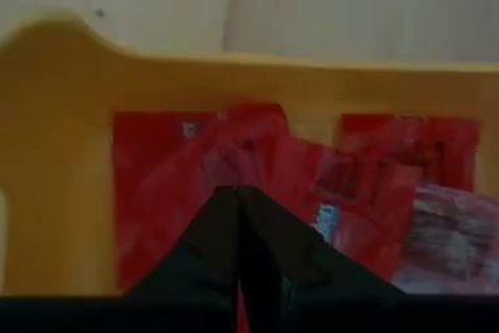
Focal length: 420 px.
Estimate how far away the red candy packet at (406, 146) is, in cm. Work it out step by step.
Physical size ~ 5.4 cm
Edges: (340, 137), (475, 156)
Apparent size = sqrt((475 - 340)**2 + (156 - 137)**2) = 136 px
Depth = focal length * physical size / apparent size = 420 * 5.4 / 136 = 16.7 cm
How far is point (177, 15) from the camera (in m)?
0.186
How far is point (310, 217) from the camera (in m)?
0.160
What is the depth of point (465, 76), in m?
0.134
